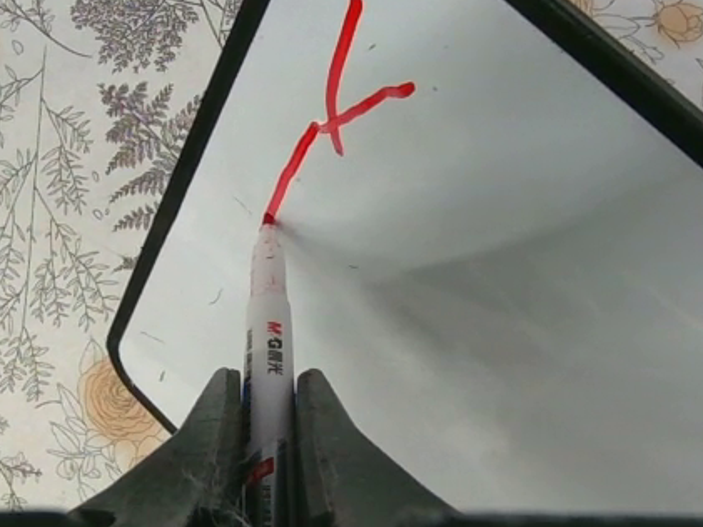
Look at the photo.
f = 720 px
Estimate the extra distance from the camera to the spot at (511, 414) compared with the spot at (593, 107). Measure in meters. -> 0.048 meters
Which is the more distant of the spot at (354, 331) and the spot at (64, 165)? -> the spot at (64, 165)
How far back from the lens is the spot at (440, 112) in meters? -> 0.148 meters
